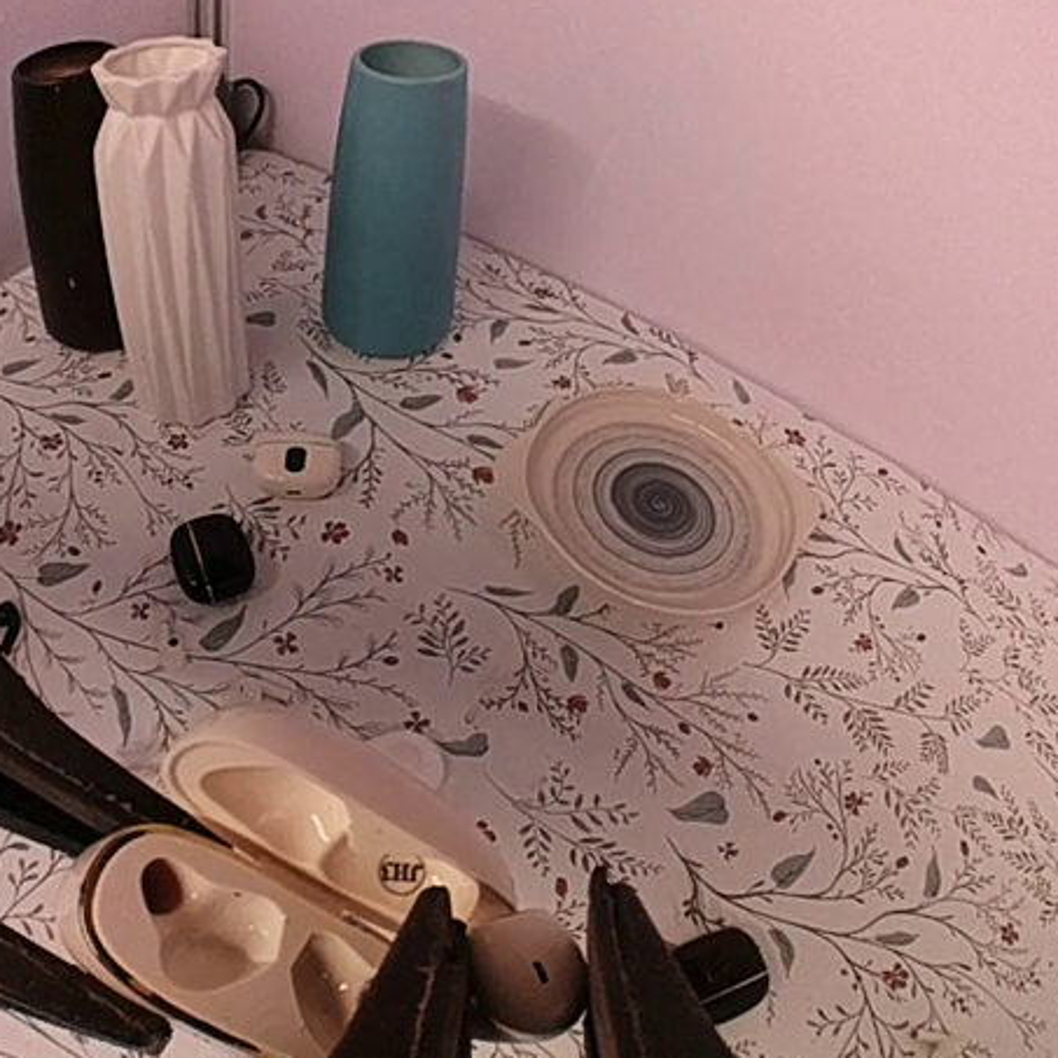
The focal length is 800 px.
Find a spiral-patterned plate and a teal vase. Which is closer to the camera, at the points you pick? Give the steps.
Spiral-patterned plate: pixel (659, 503), depth ≈ 51.2 cm
Teal vase: pixel (400, 145), depth ≈ 43.3 cm
Comparison: 43.3 < 51.2
Closer: teal vase
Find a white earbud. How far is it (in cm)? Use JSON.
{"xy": [529, 975], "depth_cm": 7.7}
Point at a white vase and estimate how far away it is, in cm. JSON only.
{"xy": [166, 145], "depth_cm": 34.7}
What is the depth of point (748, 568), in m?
0.490
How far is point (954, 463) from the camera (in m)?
0.571
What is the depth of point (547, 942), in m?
0.080
